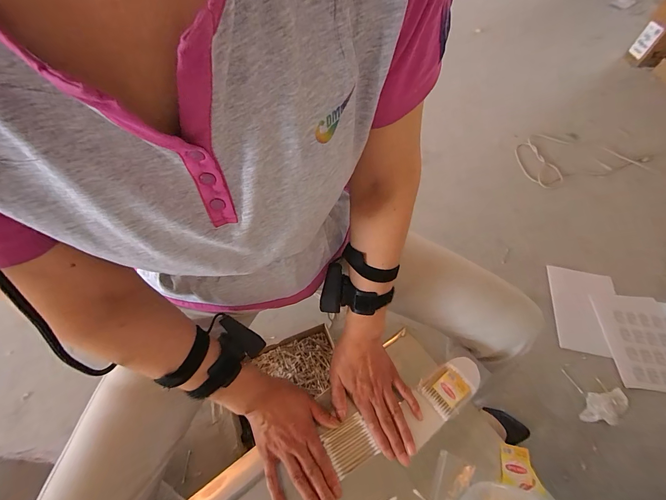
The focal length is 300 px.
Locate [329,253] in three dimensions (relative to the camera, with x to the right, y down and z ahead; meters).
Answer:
(-0.005, 0.004, 0.423)

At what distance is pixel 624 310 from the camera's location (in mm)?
1028

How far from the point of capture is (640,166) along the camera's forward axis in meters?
1.382

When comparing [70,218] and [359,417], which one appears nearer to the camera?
[70,218]

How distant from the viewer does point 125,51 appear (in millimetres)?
140

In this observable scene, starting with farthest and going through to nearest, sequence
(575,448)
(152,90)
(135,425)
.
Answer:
(575,448)
(135,425)
(152,90)

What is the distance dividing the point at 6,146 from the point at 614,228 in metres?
1.891

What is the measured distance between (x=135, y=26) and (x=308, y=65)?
0.086m

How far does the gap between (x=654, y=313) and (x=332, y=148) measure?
4.406 ft

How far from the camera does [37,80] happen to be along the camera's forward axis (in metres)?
0.138

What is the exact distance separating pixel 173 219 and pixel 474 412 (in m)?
0.486

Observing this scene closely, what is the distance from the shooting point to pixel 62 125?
152 mm

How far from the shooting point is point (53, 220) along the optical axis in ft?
0.609

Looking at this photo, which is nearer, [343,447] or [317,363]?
[343,447]

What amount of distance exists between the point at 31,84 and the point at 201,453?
3.065 feet

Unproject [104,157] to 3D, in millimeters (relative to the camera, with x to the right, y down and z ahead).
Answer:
(-128, -52, 169)

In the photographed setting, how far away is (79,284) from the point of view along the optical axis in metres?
0.257

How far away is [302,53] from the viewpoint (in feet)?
0.567

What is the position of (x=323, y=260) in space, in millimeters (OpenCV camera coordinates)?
(-13, 15, 421)

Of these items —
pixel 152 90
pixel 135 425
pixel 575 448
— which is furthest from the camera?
pixel 575 448

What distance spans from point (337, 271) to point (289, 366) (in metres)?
0.558

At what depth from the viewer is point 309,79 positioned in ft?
0.605

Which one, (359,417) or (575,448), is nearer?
(359,417)
